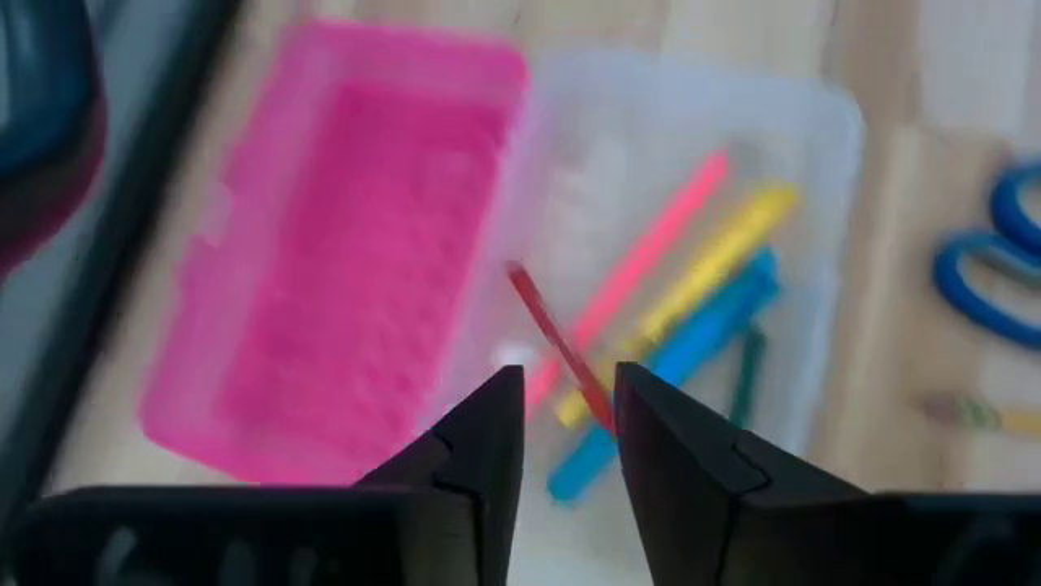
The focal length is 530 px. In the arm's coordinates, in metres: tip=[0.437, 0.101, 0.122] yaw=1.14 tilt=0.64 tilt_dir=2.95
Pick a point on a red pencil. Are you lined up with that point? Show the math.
Red pencil: pixel (558, 345)
Spot straight below the gripper: (597, 416)
Offset right in the image ~ -0.016 m
Offset up in the image ~ 0.029 m
Image right, in the arm's axes = (cos(yaw), sin(yaw)) = (cos(1.14), sin(1.14)) = (0.418, 0.909)
Image up, in the arm's axes = (-sin(yaw), cos(yaw)) = (-0.909, 0.418)
Move = offset right * image right + offset up * image up = -0.016 * (0.418, 0.909) + 0.029 * (-0.909, 0.418) = (-0.033, -0.002) m
New position = tip + move = (0.437, 0.101) + (-0.033, -0.002) = (0.404, 0.099) m
Distance to move = sqrt((-0.033)**2 + (-0.002)**2) = 0.033 m
Lined up (within 0.02 m)? 0.033 >= 0.02, so no
